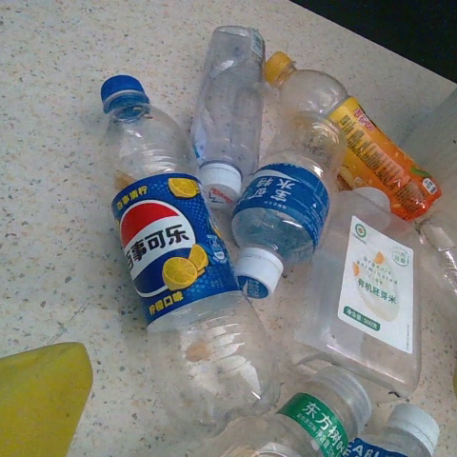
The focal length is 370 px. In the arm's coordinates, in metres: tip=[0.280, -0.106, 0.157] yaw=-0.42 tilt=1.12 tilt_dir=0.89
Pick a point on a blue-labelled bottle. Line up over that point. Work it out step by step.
Blue-labelled bottle: at (214, 373)
Spot straight below the gripper: (147, 419)
Error right in the image ≈ 0.020 m
Error up in the image ≈ 0.017 m
Image right, in the arm's axes = (cos(yaw), sin(yaw)) = (cos(-0.42), sin(-0.42)) = (0.913, -0.408)
Image up, in the arm's axes = (-sin(yaw), cos(yaw)) = (0.408, 0.913)
Move = error right · image right + error up · image up = 0.020 · (0.913, -0.408) + 0.017 · (0.408, 0.913) = (0.025, 0.007) m
Target = tip + move = (0.280, -0.106) + (0.025, 0.007) = (0.305, -0.099) m
Length of the move = √(0.025² + 0.007²) = 0.026 m
Already lined up (within 0.02 m)? 0.026 ≥ 0.02, so no
